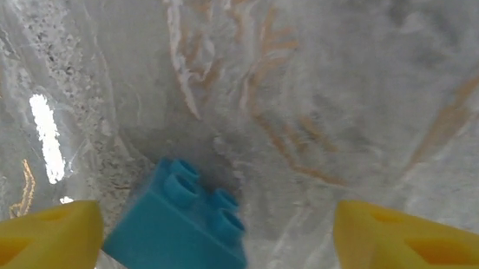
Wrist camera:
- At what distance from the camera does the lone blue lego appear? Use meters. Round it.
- Approximately 0.08 m.
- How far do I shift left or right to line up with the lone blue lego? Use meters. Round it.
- Estimate: 0.01 m left.
